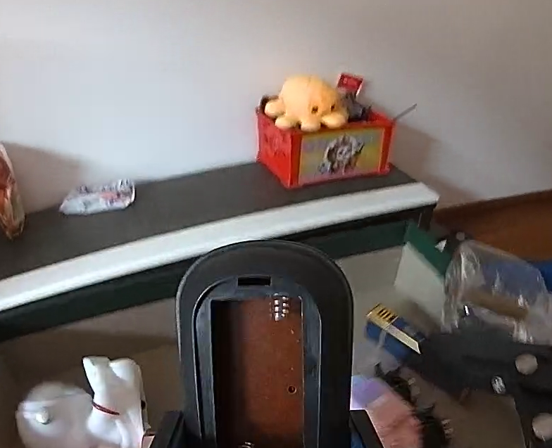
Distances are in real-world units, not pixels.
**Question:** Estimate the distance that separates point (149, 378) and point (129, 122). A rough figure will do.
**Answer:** 95 cm

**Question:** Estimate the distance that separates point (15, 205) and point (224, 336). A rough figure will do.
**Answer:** 103 cm

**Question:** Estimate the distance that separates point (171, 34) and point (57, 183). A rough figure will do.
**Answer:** 48 cm

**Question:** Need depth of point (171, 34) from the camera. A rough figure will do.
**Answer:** 99 cm

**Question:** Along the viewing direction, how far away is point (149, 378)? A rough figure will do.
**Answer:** 23 cm

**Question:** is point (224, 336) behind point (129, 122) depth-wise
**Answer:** no

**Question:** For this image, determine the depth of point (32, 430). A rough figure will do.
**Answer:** 16 cm

